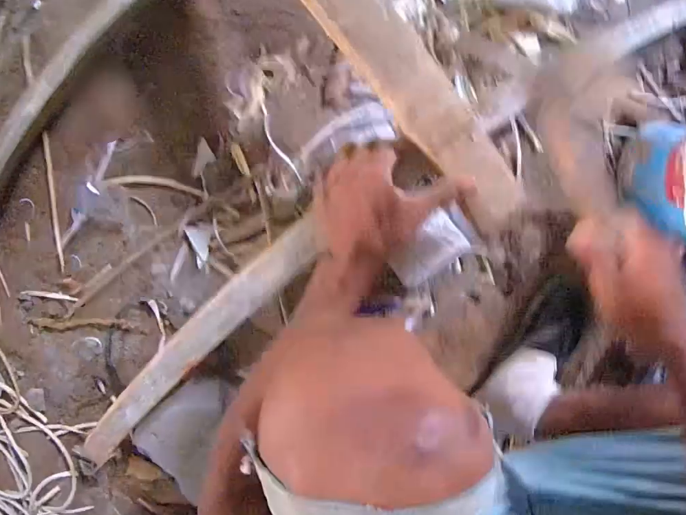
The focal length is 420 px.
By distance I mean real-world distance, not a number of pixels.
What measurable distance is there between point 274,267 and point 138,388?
0.248 metres

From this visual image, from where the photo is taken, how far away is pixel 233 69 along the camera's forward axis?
0.516m

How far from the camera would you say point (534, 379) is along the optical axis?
0.528 metres

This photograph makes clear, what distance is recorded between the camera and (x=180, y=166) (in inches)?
20.72

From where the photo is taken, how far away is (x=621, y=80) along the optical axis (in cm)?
52.6

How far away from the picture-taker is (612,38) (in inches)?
19.47

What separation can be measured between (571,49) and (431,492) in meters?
0.626

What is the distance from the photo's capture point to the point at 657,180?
46.3cm

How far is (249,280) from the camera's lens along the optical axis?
46.6 cm

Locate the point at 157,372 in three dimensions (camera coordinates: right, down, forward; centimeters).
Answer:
(-23.7, 13.1, 47.7)

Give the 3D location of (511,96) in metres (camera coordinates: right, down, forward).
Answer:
(0.230, -0.239, 0.544)

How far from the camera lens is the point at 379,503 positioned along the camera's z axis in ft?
0.481

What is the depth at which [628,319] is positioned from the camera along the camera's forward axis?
275 millimetres

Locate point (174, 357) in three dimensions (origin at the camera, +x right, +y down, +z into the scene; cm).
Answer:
(-20.8, 11.2, 47.3)
